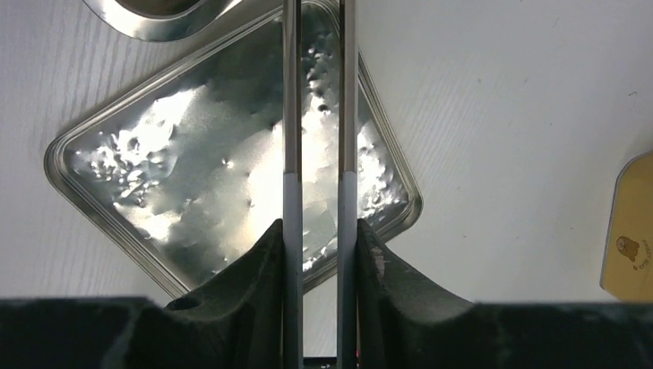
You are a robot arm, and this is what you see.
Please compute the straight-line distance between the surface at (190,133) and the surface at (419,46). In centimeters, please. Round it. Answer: roughly 15cm
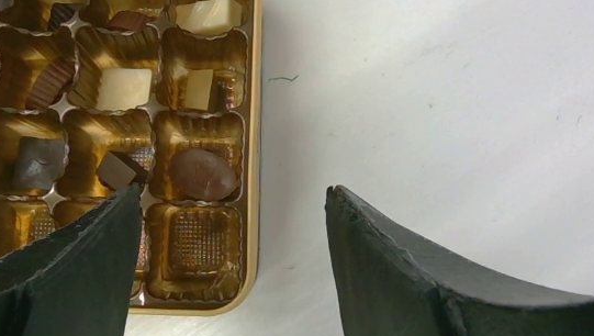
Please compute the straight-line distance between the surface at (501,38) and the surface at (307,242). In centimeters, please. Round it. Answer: roughly 16cm
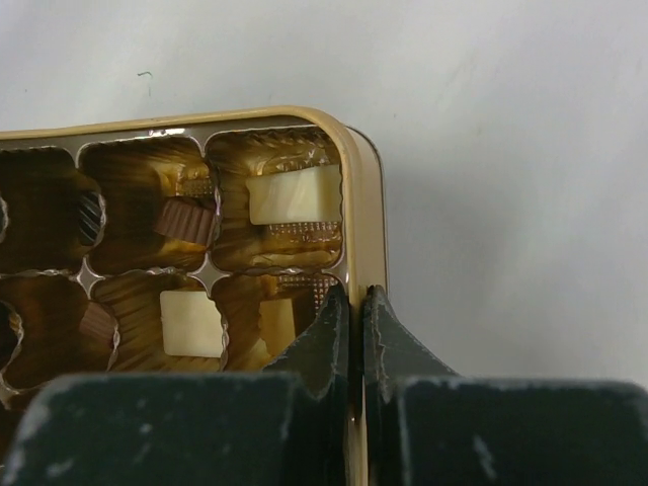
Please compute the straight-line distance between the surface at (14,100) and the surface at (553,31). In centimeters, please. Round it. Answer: roughly 33cm
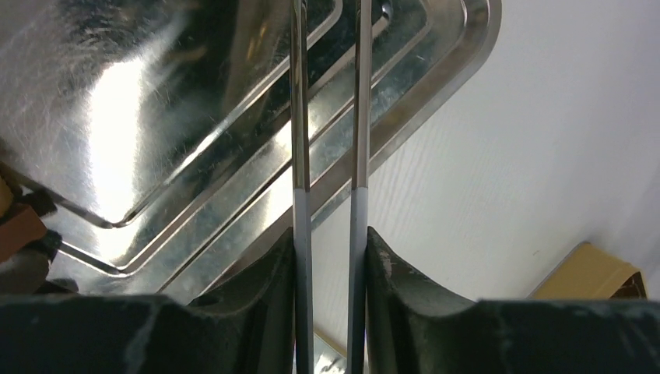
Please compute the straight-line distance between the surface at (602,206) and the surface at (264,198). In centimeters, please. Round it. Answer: roughly 39cm
